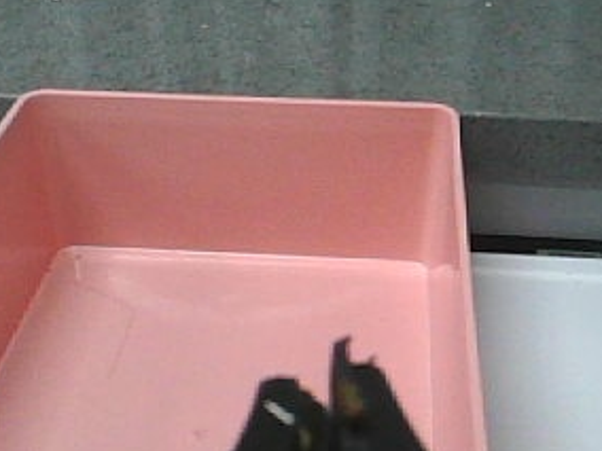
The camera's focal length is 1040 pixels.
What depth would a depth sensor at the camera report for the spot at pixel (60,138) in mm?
580 millimeters

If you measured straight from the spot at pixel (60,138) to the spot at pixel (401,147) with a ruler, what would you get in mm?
189 millimeters

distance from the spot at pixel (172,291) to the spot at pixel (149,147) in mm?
82 millimeters

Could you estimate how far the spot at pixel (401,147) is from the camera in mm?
566 millimeters

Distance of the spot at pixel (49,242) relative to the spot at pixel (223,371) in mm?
142 millimeters

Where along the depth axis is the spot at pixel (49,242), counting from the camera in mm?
602 millimeters

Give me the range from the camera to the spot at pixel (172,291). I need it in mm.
587 millimeters

